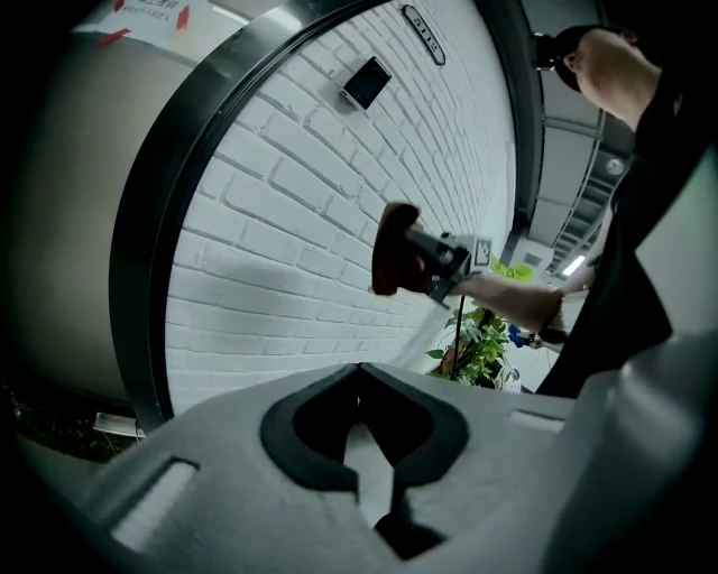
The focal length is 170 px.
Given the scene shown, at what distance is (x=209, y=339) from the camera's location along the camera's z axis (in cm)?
28.5

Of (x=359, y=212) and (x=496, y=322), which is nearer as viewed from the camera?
(x=359, y=212)

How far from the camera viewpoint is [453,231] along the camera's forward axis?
823 mm

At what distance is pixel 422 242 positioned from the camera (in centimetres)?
24.7

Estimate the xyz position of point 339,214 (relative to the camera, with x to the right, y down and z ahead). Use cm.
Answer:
(-4.6, -16.6, 37.5)

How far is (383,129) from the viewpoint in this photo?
33.5 cm

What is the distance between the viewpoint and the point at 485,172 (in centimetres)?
86.3

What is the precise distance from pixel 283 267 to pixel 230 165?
0.217m

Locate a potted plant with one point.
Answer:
[481,335]

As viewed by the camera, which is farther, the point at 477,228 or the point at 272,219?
the point at 477,228

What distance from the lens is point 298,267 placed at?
1.200ft

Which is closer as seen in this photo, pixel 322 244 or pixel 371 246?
pixel 322 244

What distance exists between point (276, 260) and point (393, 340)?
720 mm

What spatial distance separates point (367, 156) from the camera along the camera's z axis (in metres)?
0.348

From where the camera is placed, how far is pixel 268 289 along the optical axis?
339 mm

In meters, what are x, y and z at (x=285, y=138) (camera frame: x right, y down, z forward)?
(-0.133, -0.267, 0.234)

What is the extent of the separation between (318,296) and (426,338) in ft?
3.755

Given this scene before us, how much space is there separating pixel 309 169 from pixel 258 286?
0.257 meters
